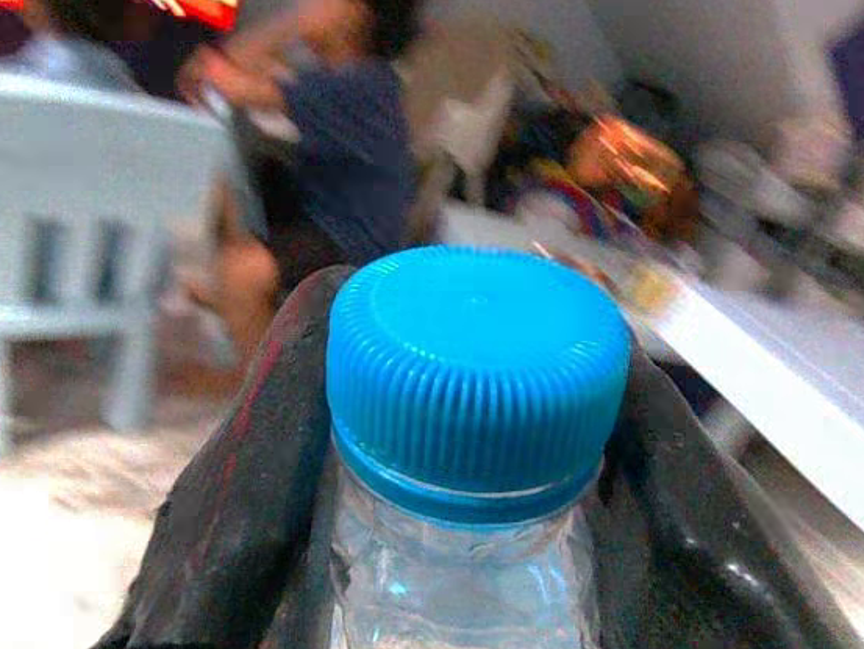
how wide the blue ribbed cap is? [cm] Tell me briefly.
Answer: Somewhere near 2.9cm.
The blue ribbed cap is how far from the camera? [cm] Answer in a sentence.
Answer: It's 5.8cm away.
